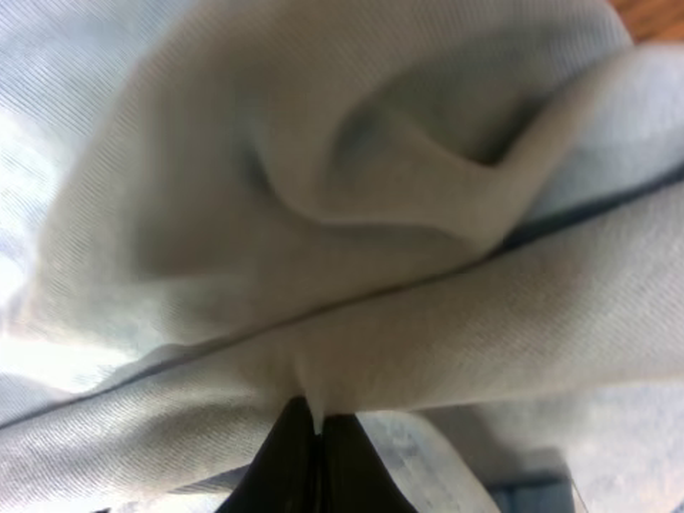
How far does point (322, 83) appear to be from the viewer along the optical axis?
0.084 meters

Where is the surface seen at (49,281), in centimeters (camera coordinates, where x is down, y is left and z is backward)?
(0.6, 6.8, -10.4)

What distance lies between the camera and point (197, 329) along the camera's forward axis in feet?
0.339

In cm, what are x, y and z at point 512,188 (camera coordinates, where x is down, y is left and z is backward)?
(-1.3, -3.2, -9.0)

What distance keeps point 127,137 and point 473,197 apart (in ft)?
0.229

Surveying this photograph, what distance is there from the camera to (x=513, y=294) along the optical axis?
0.293 feet

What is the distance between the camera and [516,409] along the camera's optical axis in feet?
0.393

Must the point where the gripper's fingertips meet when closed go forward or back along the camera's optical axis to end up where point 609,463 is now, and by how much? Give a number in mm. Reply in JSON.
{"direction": "forward", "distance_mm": 33}

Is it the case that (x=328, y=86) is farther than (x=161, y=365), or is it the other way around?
(x=161, y=365)

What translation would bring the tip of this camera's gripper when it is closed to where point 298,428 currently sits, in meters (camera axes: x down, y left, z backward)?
(-0.006, 0.002, 0.017)

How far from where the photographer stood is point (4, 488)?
0.111 metres

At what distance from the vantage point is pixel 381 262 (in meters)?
0.097

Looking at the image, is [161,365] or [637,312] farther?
[161,365]

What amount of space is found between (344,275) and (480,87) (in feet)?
0.148

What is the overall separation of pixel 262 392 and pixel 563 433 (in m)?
0.080

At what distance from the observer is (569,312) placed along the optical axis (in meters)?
0.087

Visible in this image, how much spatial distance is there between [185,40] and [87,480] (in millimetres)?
101

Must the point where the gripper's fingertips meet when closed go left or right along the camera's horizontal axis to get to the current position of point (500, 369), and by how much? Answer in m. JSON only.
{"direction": "right", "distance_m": 0.036}

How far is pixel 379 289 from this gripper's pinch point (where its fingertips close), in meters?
0.031

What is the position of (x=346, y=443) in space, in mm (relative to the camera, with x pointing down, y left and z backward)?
(29, -1, -72)

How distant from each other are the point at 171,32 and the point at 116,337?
0.225ft

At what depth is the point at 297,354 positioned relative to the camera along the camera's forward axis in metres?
0.096

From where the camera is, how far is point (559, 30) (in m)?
0.083
